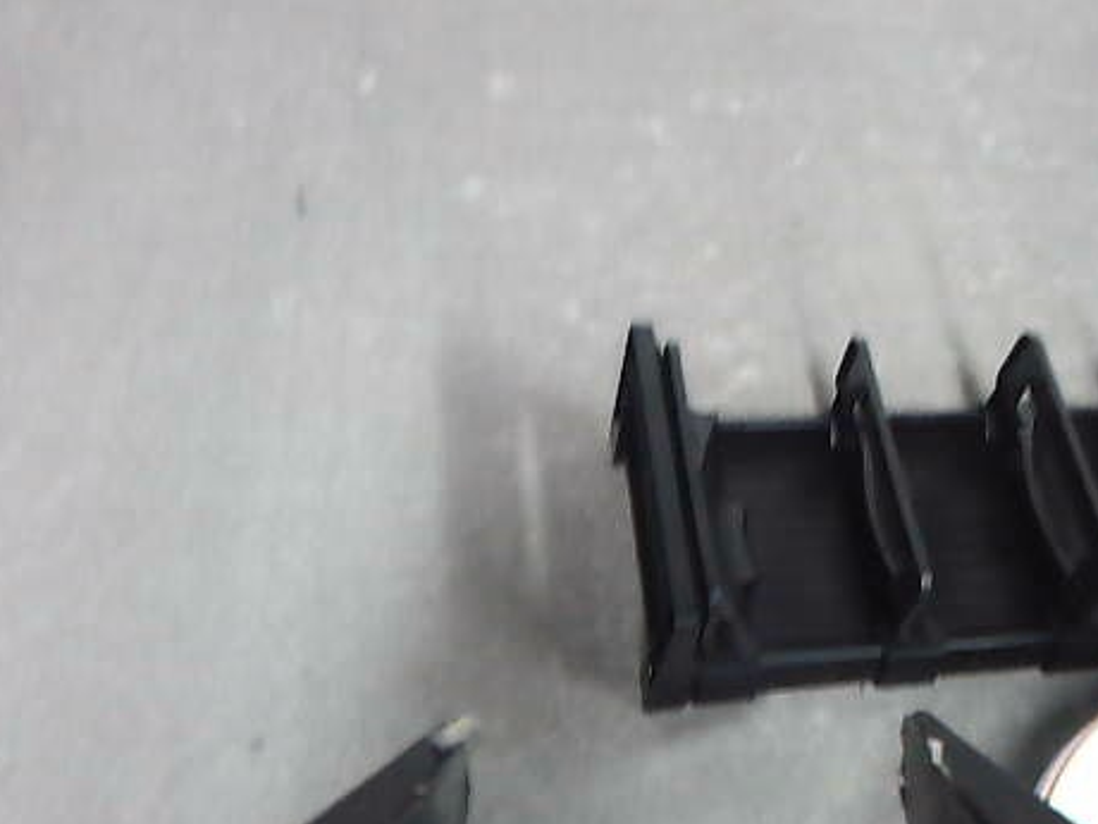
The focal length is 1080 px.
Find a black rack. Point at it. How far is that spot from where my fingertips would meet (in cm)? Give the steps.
Where the fingertips would meet: at (697, 751), depth ≈ 12.3 cm
Black rack: at (853, 543), depth ≈ 44.3 cm
Ahead = object depth - fingertip depth = 44.3 - 12.3 = 32.0 cm
Right of the fingertips ≈ 6.6 cm
Down from the fingertips ≈ -0.8 cm
Straight-line distance = √(ahead² + right² + down²) = √(32.0² + 6.6² + (-0.8)²) = 32.7 cm
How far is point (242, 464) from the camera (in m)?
0.431
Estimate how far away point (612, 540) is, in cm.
43.6
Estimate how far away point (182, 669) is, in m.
0.386
